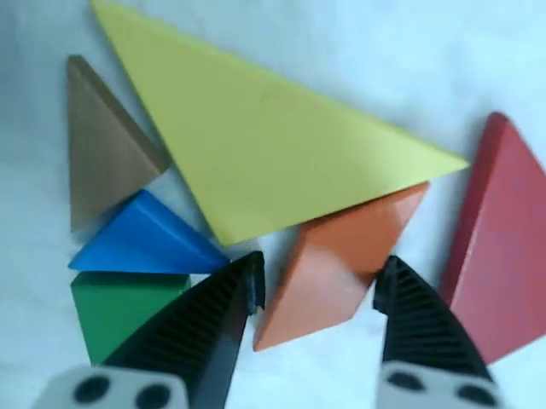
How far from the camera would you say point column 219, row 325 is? 9.4 centimetres
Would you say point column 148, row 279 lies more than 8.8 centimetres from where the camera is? yep
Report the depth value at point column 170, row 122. 9.7 centimetres
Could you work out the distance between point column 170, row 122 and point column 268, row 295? 6.5 centimetres
